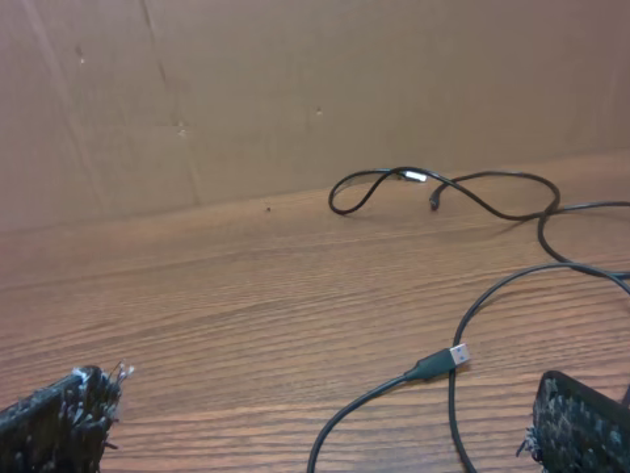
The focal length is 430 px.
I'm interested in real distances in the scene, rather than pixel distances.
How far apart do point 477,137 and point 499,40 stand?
128 mm

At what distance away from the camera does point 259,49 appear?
1.787 feet

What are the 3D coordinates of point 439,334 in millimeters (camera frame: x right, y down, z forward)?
(101, 80, 343)

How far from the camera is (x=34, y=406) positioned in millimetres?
74

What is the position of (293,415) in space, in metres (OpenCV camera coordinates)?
(-0.015, 0.125, 0.297)

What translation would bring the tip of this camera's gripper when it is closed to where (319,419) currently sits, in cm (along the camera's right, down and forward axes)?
(0.0, 9.1, 19.7)

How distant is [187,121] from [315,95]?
180 mm

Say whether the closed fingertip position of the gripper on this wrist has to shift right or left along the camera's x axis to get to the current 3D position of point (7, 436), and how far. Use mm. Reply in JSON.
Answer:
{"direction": "left", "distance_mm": 51}

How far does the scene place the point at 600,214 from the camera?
0.460 meters

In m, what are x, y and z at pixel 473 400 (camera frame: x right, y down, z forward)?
(0.108, 0.111, 0.285)

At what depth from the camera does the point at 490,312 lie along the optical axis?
356mm

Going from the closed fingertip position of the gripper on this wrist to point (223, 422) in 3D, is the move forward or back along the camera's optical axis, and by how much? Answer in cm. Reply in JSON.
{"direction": "forward", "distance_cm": 20.7}

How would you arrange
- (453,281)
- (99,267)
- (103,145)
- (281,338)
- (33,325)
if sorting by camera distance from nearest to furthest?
(281,338) → (453,281) → (33,325) → (99,267) → (103,145)

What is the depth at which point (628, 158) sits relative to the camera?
0.571 metres

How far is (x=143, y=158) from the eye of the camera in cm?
61.3

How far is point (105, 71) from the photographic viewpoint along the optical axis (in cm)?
55.9

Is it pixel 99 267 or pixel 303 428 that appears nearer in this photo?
pixel 303 428

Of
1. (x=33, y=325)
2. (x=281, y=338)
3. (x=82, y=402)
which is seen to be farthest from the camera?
(x=33, y=325)

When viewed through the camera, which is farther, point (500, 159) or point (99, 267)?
point (500, 159)

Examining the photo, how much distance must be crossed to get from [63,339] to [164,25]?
0.383 metres

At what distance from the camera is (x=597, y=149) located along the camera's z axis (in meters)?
0.606

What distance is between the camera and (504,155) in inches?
24.05

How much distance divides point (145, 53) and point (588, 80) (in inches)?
23.21

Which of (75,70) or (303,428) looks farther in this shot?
(75,70)

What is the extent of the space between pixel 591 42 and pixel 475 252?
349mm

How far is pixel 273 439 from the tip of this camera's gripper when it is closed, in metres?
0.216

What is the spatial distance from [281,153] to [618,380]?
469mm
